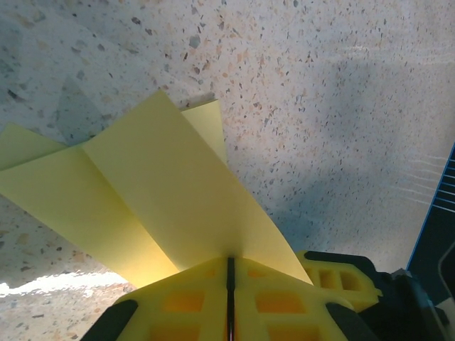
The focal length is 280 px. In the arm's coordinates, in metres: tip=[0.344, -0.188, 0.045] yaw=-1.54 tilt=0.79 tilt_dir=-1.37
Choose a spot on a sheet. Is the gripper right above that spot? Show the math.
Sheet: at (156, 206)
Where the gripper would land: (173, 230)
Gap right in the picture ≈ -0.016 m
Gap up in the picture ≈ 0.025 m
Picture right, in the arm's axes = (cos(yaw), sin(yaw)) = (cos(-1.54), sin(-1.54)) = (0.031, -1.000)
Picture up, in the arm's axes = (-sin(yaw), cos(yaw)) = (1.000, 0.031)
Move = gap right × picture right + gap up × picture up = -0.016 × (0.031, -1.000) + 0.025 × (1.000, 0.031) = (0.025, 0.017) m
Target = tip + move = (0.344, -0.188) + (0.025, 0.017) = (0.369, -0.171) m
Length of the move = √(0.025² + 0.017²) = 0.030 m
Lined up (within 0.02 m)? 0.030 ≥ 0.02, so no
